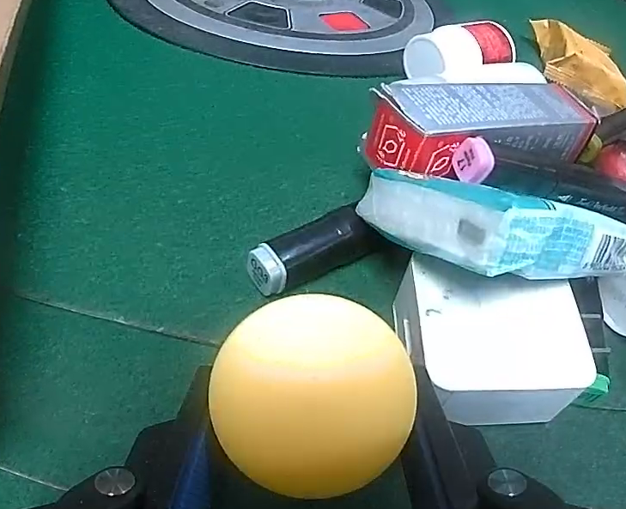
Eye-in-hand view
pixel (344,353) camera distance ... 9 centimetres.
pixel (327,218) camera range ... 15 centimetres.
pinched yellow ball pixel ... (312,394)
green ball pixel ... Not in view.
